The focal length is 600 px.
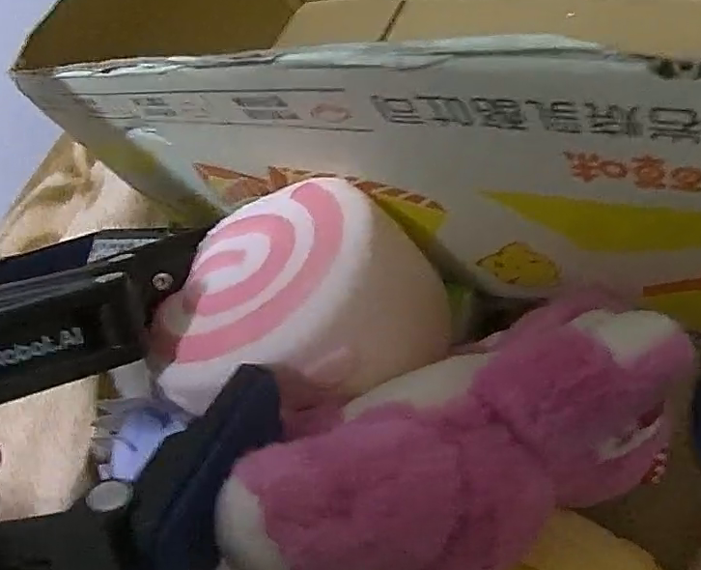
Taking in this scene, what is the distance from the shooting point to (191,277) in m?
0.148

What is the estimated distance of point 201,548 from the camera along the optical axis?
3.30 inches

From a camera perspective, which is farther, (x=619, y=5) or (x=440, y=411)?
(x=619, y=5)

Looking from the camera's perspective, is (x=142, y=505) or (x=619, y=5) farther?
(x=619, y=5)

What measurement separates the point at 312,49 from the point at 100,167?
0.315m

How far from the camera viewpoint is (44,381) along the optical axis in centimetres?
12.6

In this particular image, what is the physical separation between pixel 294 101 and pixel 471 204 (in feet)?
0.145

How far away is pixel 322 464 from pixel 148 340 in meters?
0.073

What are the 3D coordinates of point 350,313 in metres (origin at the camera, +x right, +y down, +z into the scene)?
(0.000, 0.006, 0.125)

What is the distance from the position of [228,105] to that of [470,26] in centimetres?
15.2

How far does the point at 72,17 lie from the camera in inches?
7.93

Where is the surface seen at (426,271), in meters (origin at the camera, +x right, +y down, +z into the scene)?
(0.018, -0.003, 0.144)

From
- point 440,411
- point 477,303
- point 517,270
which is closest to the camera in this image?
point 440,411

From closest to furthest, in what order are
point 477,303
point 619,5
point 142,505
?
1. point 142,505
2. point 477,303
3. point 619,5

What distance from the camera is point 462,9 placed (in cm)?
24.5

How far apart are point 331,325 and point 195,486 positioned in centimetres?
4.9

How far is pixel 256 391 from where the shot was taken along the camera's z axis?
0.109 meters

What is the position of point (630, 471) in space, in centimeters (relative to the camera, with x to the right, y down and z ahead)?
(5.9, 4.3, 11.6)

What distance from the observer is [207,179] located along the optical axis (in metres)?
0.186

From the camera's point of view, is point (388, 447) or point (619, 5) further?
point (619, 5)

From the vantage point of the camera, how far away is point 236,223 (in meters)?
0.147

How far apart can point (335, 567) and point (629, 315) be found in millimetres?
71

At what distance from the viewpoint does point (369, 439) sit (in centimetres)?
9.3
